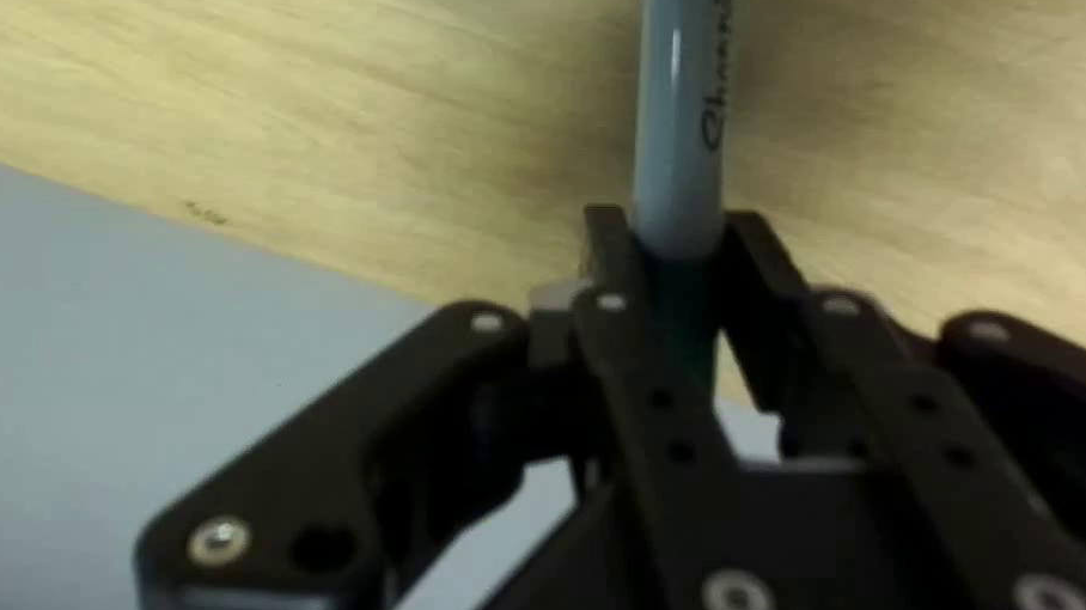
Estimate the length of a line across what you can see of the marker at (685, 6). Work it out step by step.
True size: about 1.4 cm
Edges: (643, 4), (729, 9)
Size in the image = sqrt((729 - 643)^2 + (9 - 4)^2) = 86 px
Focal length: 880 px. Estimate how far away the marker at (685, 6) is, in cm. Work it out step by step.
Depth = focal length * true size / size in the image = 880 * 1.4 / 86 = 14.3 cm
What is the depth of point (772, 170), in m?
0.426
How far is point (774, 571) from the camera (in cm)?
7.3
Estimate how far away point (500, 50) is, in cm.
41.3
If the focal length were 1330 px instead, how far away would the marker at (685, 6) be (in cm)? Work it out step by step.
Depth = focal length * true size / size in the image = 1330 * 1.4 / 86 = 21.7 cm
